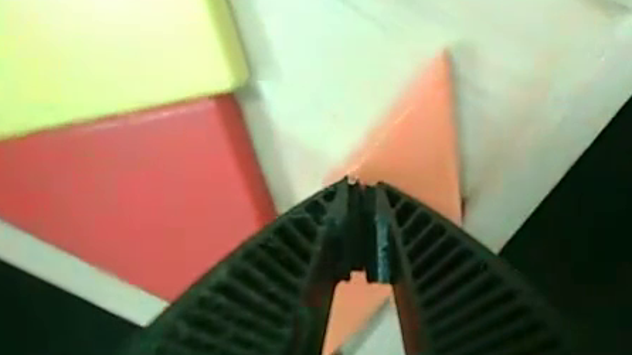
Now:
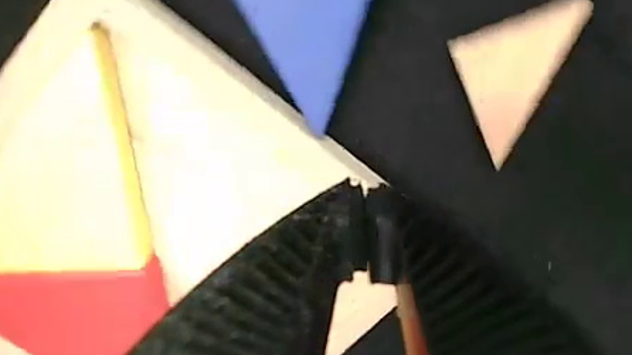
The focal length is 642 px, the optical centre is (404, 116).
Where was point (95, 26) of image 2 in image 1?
out of view
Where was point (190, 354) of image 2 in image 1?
on the gripper
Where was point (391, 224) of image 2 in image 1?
on the gripper
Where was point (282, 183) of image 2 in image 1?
out of view
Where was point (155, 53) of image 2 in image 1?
out of view
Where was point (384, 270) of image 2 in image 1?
on the gripper
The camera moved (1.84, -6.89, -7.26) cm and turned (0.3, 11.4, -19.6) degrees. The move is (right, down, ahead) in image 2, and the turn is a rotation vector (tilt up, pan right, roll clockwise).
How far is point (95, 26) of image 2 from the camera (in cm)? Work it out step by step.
Match in image 1: out of view, so can't triangulate
Estimated depth ≈ 15.8 cm
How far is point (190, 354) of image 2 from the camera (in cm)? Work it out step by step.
Match in image 1: it moves with the camera, so can't triangulate
Estimated depth ≈ 8.5 cm
